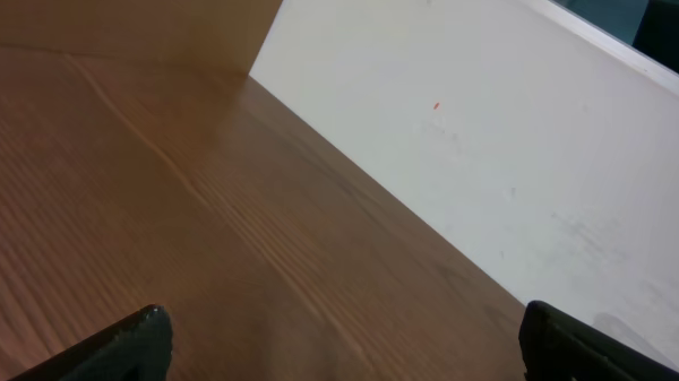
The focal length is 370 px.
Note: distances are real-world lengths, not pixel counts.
Pixel (448, 310) lies at a distance from pixel (59, 34) of about fifty-nine centimetres.
Pixel (169, 173) is at a depth of thirty-eight centimetres.
Comparing pixel (467, 143) and pixel (372, 294), the more distant object is pixel (467, 143).
